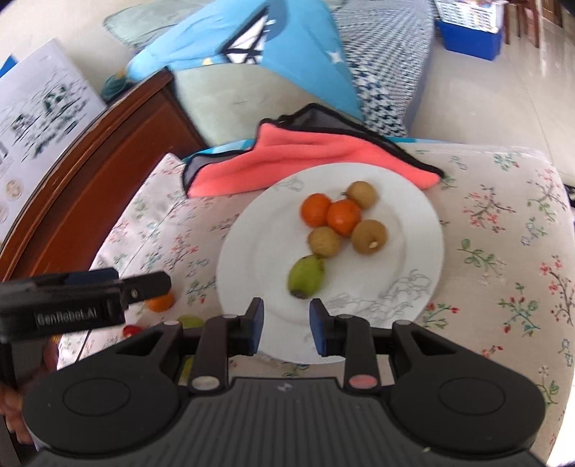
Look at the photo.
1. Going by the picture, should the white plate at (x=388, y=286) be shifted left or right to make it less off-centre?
left
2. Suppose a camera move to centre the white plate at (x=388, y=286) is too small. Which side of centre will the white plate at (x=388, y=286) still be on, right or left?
right
